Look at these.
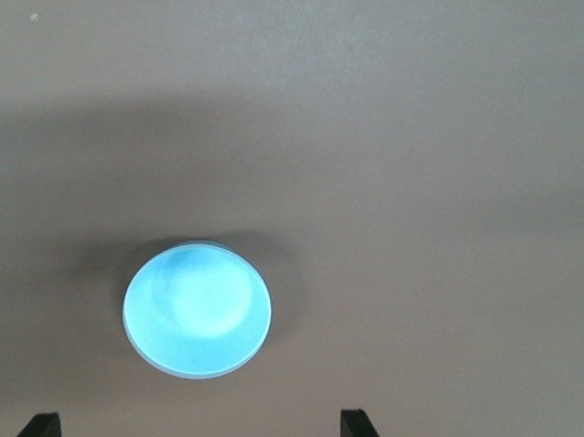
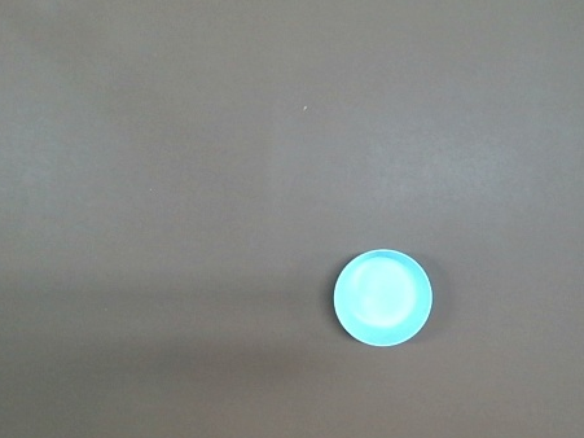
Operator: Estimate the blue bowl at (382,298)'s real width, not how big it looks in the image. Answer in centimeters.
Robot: Maybe 12.5 cm.
